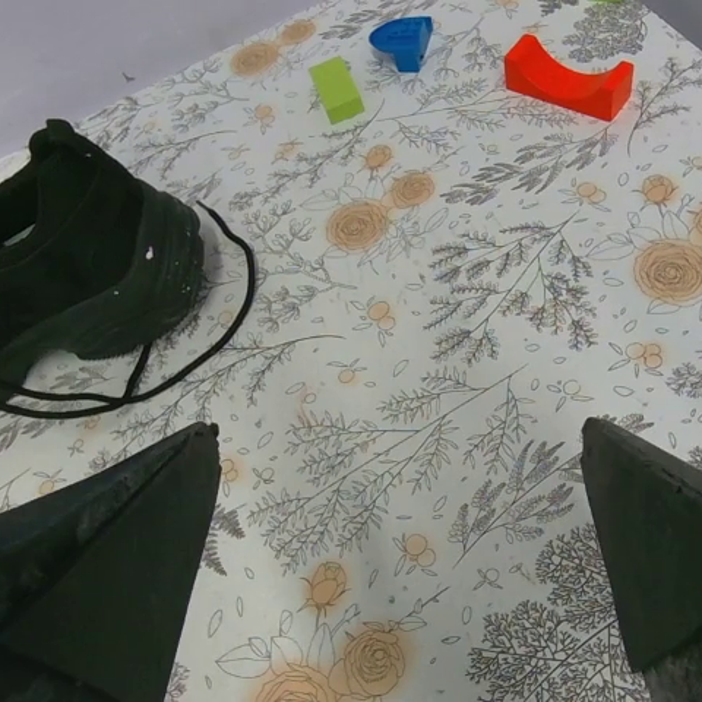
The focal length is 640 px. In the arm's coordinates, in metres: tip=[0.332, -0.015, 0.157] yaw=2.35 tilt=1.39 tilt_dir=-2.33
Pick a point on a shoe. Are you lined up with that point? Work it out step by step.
Shoe: at (46, 266)
Going straight down, the gripper lands at: (476, 564)
Error right in the picture: about -0.195 m
Error up in the picture: about 0.136 m
Picture right, in the arm's axes = (cos(yaw), sin(yaw)) = (cos(2.35), sin(2.35)) = (-0.703, 0.711)
Picture up, in the arm's axes = (-sin(yaw), cos(yaw)) = (-0.711, -0.703)
Move = error right * picture right + error up * picture up = -0.195 * (-0.703, 0.711) + 0.136 * (-0.711, -0.703) = (0.040, -0.234) m
Goal = tip + move = (0.332, -0.015) + (0.040, -0.234) = (0.372, -0.249) m
Distance to move = sqrt(0.040^2 + (-0.234)^2) = 0.237 m
Lined up (within 0.02 m)? 0.237 >= 0.02, so no
